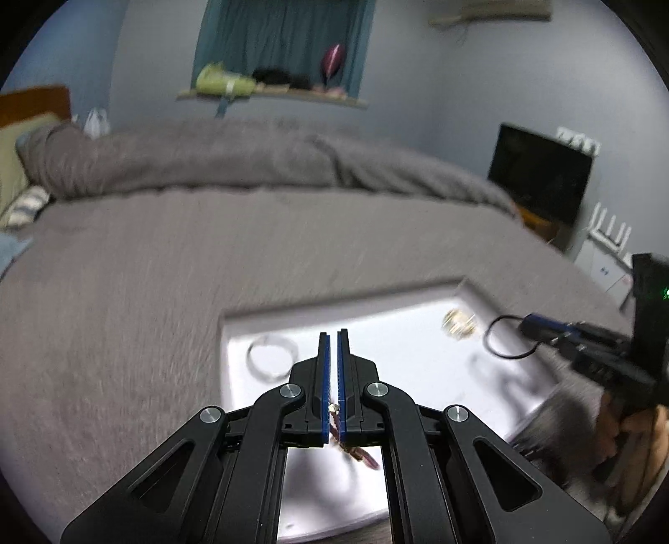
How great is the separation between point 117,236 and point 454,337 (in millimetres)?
542

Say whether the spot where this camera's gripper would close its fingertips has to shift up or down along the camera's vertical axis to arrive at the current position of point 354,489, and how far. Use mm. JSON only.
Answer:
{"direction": "down", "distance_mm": 108}

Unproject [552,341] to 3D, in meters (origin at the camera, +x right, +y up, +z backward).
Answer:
(0.183, -0.054, -0.155)

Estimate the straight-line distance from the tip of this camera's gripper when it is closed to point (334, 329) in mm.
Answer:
127

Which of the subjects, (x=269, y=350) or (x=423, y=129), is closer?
(x=269, y=350)

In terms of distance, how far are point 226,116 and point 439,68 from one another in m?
2.074

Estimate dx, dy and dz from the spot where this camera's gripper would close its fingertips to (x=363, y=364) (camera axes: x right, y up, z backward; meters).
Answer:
(0.011, 0.001, 0.035)

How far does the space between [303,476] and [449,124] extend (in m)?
2.528

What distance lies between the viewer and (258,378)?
19.9cm

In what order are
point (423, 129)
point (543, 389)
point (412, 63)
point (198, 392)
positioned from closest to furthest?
point (198, 392) → point (543, 389) → point (412, 63) → point (423, 129)

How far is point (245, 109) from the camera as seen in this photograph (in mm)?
1655

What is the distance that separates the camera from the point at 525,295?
0.353 m

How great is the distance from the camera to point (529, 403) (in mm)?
185

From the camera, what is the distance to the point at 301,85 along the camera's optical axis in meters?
1.851

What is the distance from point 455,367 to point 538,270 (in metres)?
0.410

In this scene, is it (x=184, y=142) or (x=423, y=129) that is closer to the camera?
(x=184, y=142)

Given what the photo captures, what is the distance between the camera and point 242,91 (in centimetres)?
151.8

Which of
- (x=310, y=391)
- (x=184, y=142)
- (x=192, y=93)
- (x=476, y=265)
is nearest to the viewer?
(x=310, y=391)

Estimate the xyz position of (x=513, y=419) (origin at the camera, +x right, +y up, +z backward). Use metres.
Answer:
(0.168, -0.134, -0.172)

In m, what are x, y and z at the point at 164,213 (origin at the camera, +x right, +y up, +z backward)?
(-0.336, 0.125, -0.419)

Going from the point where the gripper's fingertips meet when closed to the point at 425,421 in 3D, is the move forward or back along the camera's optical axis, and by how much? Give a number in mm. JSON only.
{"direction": "back", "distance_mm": 60}

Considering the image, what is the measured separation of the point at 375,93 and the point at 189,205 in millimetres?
2174

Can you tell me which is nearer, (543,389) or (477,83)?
(543,389)

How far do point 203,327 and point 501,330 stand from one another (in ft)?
1.072

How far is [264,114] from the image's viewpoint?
5.700ft

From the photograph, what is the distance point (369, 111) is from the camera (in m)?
1.975

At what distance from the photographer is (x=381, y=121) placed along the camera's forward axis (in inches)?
81.16
